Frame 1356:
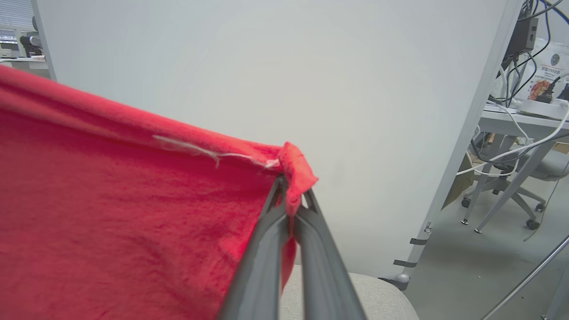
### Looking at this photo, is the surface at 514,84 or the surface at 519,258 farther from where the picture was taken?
the surface at 519,258

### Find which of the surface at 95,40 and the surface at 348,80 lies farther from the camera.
the surface at 95,40

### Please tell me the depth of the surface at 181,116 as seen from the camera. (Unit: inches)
roughly 24.8 inches

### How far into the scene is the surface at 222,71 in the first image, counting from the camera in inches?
roughly 21.8 inches

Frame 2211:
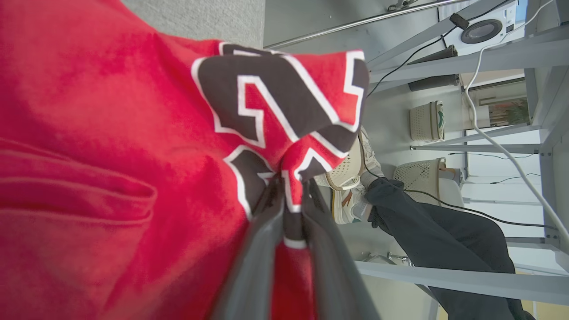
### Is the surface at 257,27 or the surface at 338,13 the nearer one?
the surface at 257,27

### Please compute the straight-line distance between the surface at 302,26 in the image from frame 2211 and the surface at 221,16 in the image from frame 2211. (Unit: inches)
roughly 38.9 inches

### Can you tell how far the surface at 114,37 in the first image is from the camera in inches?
roughly 22.7 inches

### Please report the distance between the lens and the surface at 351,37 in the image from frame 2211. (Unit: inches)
roughly 50.1 inches

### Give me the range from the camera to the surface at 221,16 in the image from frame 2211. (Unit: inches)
roughly 6.9 inches

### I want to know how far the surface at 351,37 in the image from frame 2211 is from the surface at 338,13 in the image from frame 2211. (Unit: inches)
roughly 6.0 inches

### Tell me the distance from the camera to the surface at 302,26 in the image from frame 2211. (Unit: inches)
roughly 39.9 inches

